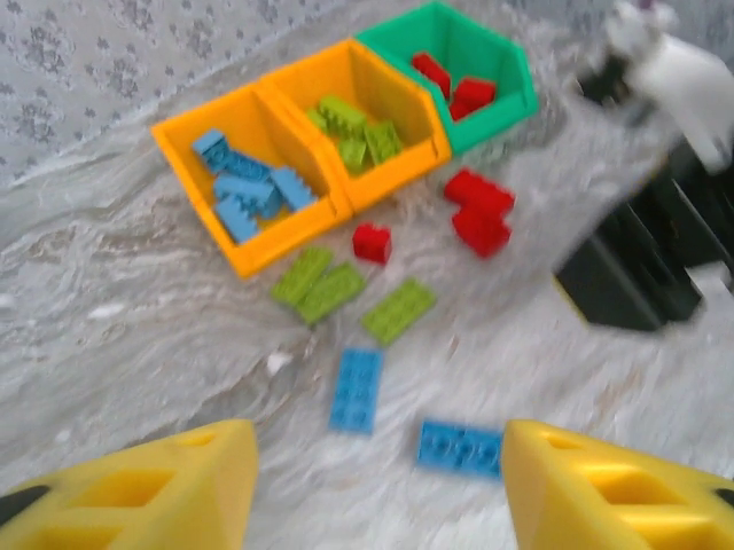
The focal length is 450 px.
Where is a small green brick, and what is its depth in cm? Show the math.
Position in the image: (406, 304)
Opposite edges: (372, 334), (425, 286)
Size in the image = √((425 - 372)² + (334 - 286)²) = 72 px
True size ≈ 6.3 cm
Depth = focal length × true size / size in the image = 450 × 6.3 / 72 = 39.4 cm
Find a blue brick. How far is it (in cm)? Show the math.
Position in the image: (360, 369)
Opposite edges: (350, 431), (361, 349)
Size in the image = √((361 - 350)² + (431 - 349)²) = 83 px
True size ≈ 6.3 cm
Depth = focal length × true size / size in the image = 450 × 6.3 / 83 = 34.2 cm
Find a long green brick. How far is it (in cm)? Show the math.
Position in the image: (342, 283)
Opposite edges: (299, 312), (359, 272)
Size in the image = √((359 - 299)² + (312 - 272)²) = 72 px
True size ≈ 6.5 cm
Depth = focal length × true size / size in the image = 450 × 6.5 / 72 = 40.6 cm
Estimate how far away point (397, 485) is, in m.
0.322
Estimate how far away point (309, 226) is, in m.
0.413
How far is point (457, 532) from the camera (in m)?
0.303
